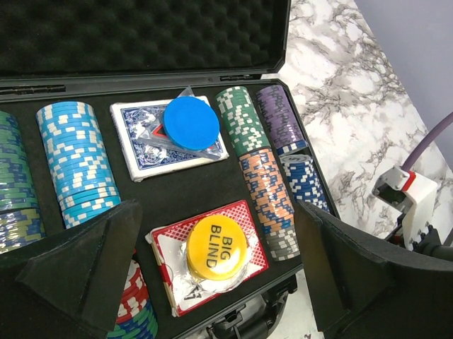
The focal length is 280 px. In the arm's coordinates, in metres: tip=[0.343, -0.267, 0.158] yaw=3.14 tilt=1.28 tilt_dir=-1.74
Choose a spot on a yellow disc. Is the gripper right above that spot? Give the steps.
Yellow disc: at (217, 240)
Where the gripper would land: (171, 229)
Offset right in the picture ≈ 0.032 m
Offset up in the picture ≈ -0.008 m
Picture right, in the arm's axes = (cos(yaw), sin(yaw)) = (cos(3.14), sin(3.14)) = (-1.000, 0.002)
Picture up, in the arm's axes = (-sin(yaw), cos(yaw)) = (-0.002, -1.000)
Move = offset right * picture right + offset up * picture up = 0.032 * (-1.000, 0.002) + (-0.008) * (-0.002, -1.000) = (-0.032, 0.008) m
Goal = tip + move = (0.343, -0.267) + (-0.032, 0.008) = (0.311, -0.259) m
Distance to move = sqrt((-0.032)^2 + 0.008^2) = 0.033 m
Lined up (within 0.02 m)? 0.033 >= 0.02, so no
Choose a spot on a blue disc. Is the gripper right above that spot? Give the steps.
Blue disc: at (191, 121)
Where the gripper would land: (171, 229)
Offset right in the picture ≈ 0.005 m
Offset up in the picture ≈ 0.088 m
Picture right, in the arm's axes = (cos(yaw), sin(yaw)) = (cos(3.14), sin(3.14)) = (-1.000, 0.002)
Picture up, in the arm's axes = (-sin(yaw), cos(yaw)) = (-0.002, -1.000)
Move = offset right * picture right + offset up * picture up = 0.005 * (-1.000, 0.002) + 0.088 * (-0.002, -1.000) = (-0.005, -0.088) m
Goal = tip + move = (0.343, -0.267) + (-0.005, -0.088) = (0.338, -0.355) m
Distance to move = sqrt((-0.005)^2 + (-0.088)^2) = 0.088 m
Lined up (within 0.02 m)? 0.088 >= 0.02, so no
